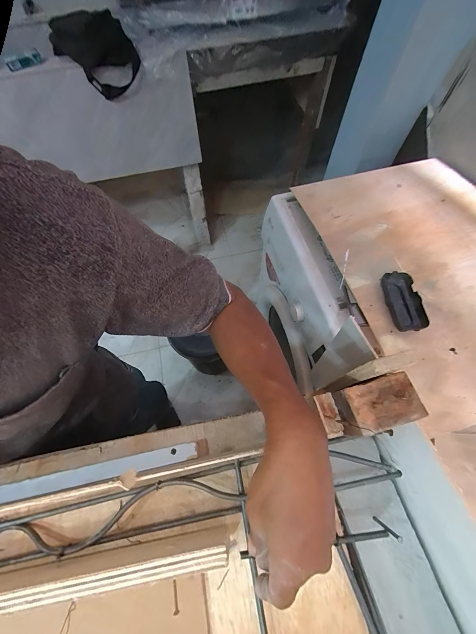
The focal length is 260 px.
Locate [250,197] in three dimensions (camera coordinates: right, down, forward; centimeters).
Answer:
(8.4, -82.1, 175.7)

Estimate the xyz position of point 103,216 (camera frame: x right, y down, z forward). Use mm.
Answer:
(-97, -72, 182)

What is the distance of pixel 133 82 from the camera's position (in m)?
0.805

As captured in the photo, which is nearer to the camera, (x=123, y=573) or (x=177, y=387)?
(x=123, y=573)

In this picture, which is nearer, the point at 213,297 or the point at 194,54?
the point at 213,297

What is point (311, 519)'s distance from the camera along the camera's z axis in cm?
19.6

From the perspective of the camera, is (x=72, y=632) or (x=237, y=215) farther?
(x=237, y=215)

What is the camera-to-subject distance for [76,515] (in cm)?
32.9

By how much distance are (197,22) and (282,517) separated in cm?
115.9

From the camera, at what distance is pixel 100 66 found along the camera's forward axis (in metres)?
0.730

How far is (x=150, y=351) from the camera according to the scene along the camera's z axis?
53.72 inches

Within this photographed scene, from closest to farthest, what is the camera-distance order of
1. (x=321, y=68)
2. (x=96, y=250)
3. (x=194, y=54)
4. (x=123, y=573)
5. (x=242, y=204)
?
(x=96, y=250) < (x=123, y=573) < (x=194, y=54) < (x=321, y=68) < (x=242, y=204)

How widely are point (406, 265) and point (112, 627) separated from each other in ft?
2.218

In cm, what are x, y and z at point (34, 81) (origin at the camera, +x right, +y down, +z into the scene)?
(-62.8, -72.6, 75.3)

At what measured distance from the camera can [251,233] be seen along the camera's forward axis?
1.622 meters

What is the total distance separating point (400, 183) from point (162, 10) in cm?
85.7

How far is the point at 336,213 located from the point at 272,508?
0.562m

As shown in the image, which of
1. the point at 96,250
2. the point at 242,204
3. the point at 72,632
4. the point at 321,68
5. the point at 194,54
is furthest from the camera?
the point at 242,204

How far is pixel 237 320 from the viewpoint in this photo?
31.2 cm

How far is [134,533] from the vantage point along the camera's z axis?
31.3cm

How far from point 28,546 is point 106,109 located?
1.075m

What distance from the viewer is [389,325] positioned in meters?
0.481

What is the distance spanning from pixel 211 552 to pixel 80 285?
27.9 cm
